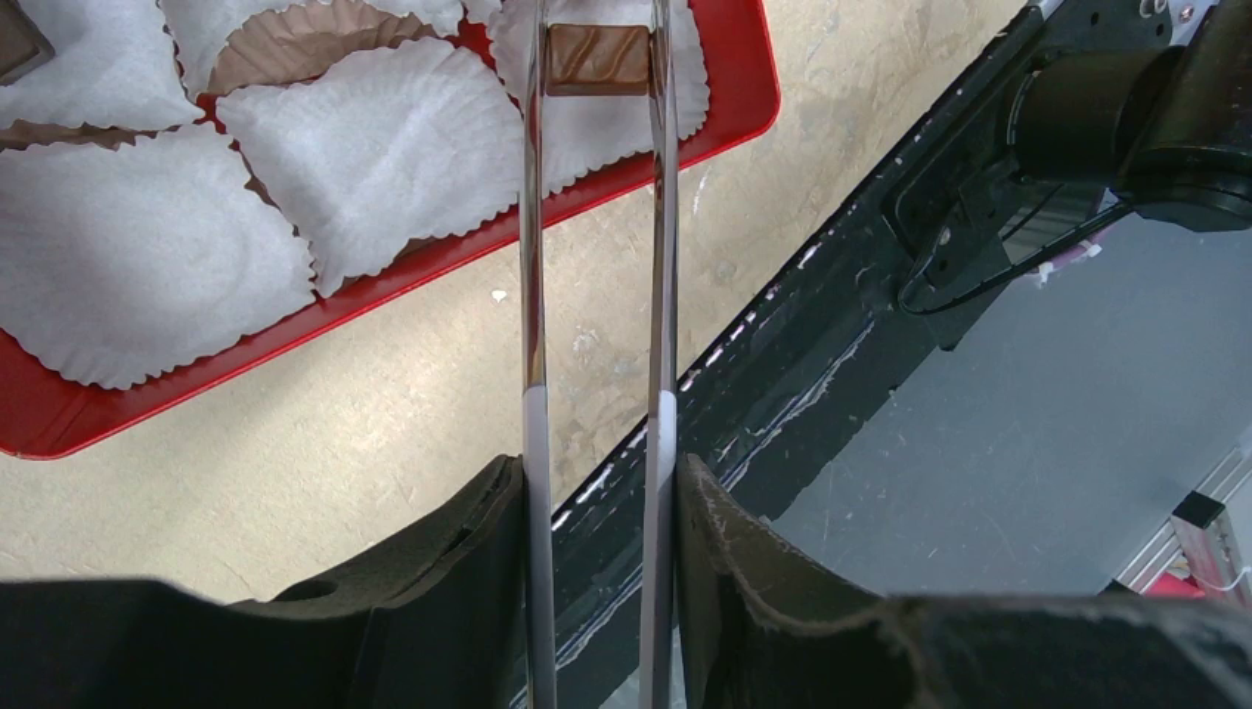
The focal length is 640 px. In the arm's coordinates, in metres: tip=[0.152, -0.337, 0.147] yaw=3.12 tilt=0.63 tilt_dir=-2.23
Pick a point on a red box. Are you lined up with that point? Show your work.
Red box: at (58, 414)
Spot straight below the gripper: (484, 320)
Gap right in the picture ≈ -0.133 m
Gap up in the picture ≈ -0.005 m
Picture right, in the arm's axes = (cos(yaw), sin(yaw)) = (cos(3.12), sin(3.12)) = (-1.000, 0.022)
Picture up, in the arm's axes = (-sin(yaw), cos(yaw)) = (-0.022, -1.000)
Move = gap right × picture right + gap up × picture up = -0.133 × (-1.000, 0.022) + (-0.005) × (-0.022, -1.000) = (0.133, 0.002) m
Target = tip + move = (0.152, -0.337) + (0.133, 0.002) = (0.285, -0.335) m
Distance to move = √(0.133² + 0.002²) = 0.133 m
Lined up (within 0.02 m)? 0.133 ≥ 0.02, so no
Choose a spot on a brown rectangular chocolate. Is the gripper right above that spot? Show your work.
Brown rectangular chocolate: at (597, 52)
Spot straight below the gripper: (484, 320)
Gap right in the picture ≈ 0.015 m
Gap up in the picture ≈ 0.092 m
Picture right, in the arm's axes = (cos(yaw), sin(yaw)) = (cos(3.12), sin(3.12)) = (-1.000, 0.022)
Picture up, in the arm's axes = (-sin(yaw), cos(yaw)) = (-0.022, -1.000)
Move = gap right × picture right + gap up × picture up = 0.015 × (-1.000, 0.022) + 0.092 × (-0.022, -1.000) = (-0.017, -0.092) m
Target = tip + move = (0.152, -0.337) + (-0.017, -0.092) = (0.135, -0.429) m
Distance to move = √((-0.017)² + (-0.092)²) = 0.094 m
Lined up (within 0.02 m)? 0.094 ≥ 0.02, so no
